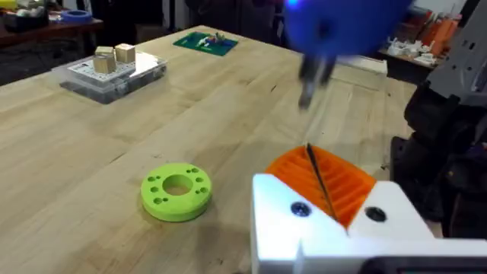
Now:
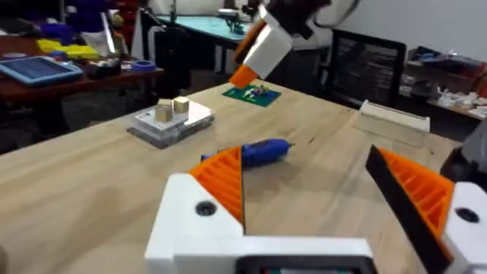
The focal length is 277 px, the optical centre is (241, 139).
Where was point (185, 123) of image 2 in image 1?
[132, 74]
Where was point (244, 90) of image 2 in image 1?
[198, 39]
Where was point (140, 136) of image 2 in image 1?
[77, 91]
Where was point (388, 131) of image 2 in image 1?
[348, 75]
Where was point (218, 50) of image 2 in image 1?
[166, 2]
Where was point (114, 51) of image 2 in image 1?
[38, 0]
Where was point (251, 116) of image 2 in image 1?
[207, 66]
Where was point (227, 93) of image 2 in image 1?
[179, 42]
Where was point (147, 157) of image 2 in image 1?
[88, 114]
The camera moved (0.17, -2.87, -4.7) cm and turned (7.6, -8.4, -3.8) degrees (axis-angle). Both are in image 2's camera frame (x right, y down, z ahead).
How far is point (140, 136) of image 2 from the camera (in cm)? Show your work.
In image 1: (77, 91)
Lens distortion: small
Without the rotation = (77, 91) rotated by (-7.6, 8.4, 3.8) degrees = (132, 122)
Parallax in y = 122 - 136 = -14 px
Pixels from centre = 122 - 139 = -17 px
Depth = (focal length · move down - pixels from centre · move ahead) / parallax = (277 · (-2.87) - (-17) · (-4.7)) / (-14) = (-794.99 - 79.9) / (-14) = -874.89 / (-14) = 62.5 cm
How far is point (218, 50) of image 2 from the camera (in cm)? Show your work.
In image 1: (166, 2)
Lens distortion: small
Without the rotation = (166, 2) rotated by (-7.6, 8.4, 3.8) degrees = (218, 45)
Parallax in y = 45 - 50 = -5 px, too small to triangulate
Estimated depth ≈ 249.9 cm
